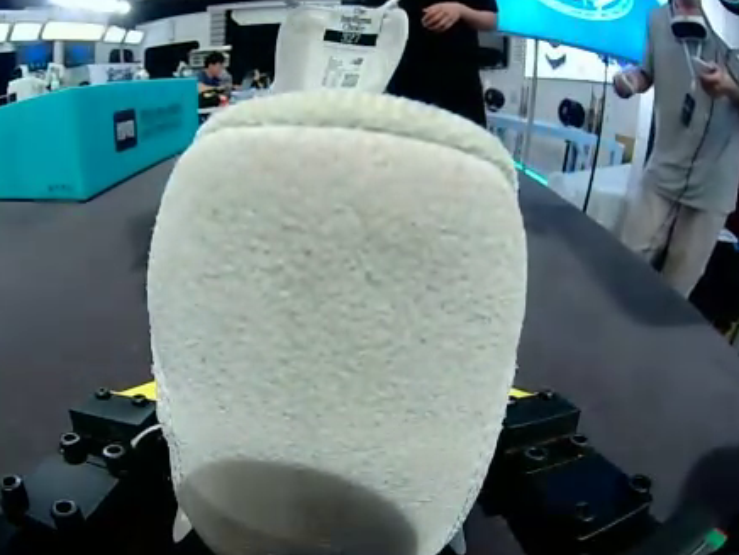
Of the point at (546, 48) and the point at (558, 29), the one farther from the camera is the point at (546, 48).
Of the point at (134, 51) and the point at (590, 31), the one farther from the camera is the point at (134, 51).
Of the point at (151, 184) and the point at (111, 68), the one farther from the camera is the point at (111, 68).
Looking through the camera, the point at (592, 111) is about 286cm away.
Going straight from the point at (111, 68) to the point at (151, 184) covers 621cm.
